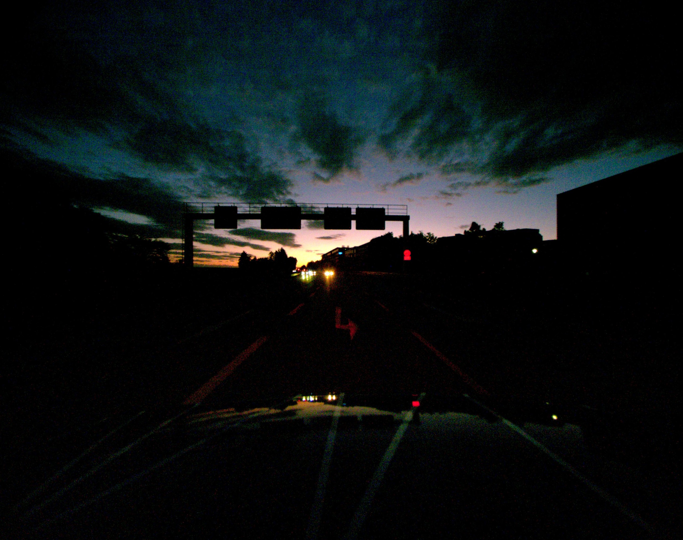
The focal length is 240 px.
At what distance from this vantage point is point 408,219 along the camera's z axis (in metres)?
23.8

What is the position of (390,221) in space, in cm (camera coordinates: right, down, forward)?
(478, -518, 2429)

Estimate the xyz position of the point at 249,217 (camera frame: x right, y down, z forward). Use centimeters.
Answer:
(-902, -532, 2317)

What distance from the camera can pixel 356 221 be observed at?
24.4m

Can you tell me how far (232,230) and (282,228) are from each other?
4.99 meters

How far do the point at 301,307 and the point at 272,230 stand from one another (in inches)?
591

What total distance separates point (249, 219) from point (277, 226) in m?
2.67

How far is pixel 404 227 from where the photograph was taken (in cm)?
2387

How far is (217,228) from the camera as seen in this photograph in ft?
78.6

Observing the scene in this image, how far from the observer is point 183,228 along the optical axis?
23.0m

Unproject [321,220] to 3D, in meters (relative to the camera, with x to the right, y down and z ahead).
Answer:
(-2.15, -5.19, 23.88)

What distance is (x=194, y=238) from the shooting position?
78.7ft

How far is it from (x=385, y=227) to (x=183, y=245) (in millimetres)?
19801

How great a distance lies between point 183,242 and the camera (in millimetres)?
22812

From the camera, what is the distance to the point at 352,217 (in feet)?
78.5

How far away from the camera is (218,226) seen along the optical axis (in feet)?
78.5
